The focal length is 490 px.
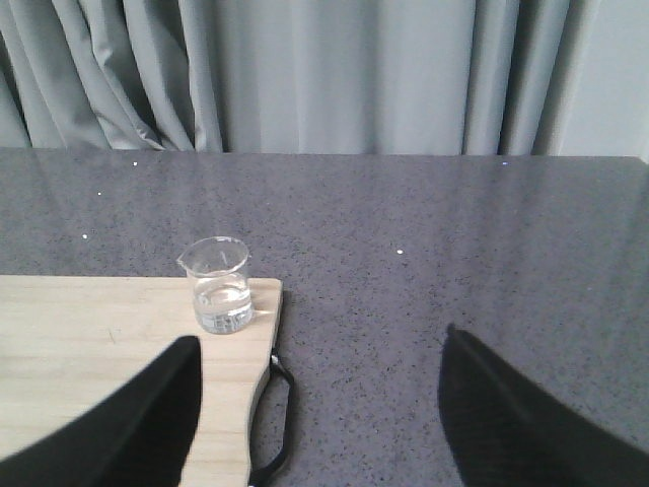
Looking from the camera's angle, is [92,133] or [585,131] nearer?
[585,131]

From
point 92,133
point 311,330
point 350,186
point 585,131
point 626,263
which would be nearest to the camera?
point 311,330

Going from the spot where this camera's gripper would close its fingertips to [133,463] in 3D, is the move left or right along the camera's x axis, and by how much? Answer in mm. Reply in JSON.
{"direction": "left", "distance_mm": 29}

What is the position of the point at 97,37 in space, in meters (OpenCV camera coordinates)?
(-0.287, -0.243, 0.624)

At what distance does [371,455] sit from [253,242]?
26.7 cm

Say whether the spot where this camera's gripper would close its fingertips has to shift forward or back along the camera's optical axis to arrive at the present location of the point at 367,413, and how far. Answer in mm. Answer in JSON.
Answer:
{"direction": "forward", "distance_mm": 226}

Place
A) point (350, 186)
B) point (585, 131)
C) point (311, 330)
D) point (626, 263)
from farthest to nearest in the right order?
1. point (585, 131)
2. point (350, 186)
3. point (626, 263)
4. point (311, 330)

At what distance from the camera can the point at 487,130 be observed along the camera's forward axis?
696 millimetres

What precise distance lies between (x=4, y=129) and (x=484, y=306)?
0.71 metres

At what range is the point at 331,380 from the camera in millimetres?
368

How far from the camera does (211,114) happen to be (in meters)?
0.69

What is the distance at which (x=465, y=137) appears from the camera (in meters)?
0.71

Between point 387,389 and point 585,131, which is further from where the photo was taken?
point 585,131

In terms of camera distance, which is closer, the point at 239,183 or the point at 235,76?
the point at 239,183

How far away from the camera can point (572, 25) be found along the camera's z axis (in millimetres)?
624

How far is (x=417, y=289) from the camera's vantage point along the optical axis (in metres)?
0.46

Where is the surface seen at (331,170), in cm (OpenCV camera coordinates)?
(0.4, -8.3, 67.1)

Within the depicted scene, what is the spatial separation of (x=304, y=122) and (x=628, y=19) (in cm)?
41.9

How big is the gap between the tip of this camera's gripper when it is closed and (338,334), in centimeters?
29.7

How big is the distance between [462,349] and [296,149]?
0.65 meters

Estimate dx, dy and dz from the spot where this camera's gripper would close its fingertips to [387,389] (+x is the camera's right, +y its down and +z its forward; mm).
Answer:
(43, 82, 244)

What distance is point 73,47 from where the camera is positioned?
64.9cm

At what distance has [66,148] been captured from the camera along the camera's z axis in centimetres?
73.6

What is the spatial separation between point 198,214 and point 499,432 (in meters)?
0.53

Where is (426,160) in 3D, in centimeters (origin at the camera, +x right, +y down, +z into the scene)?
(13.8, -10.0, 69.6)

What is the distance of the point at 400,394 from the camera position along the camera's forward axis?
357 mm

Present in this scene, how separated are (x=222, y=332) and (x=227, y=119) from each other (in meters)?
0.42
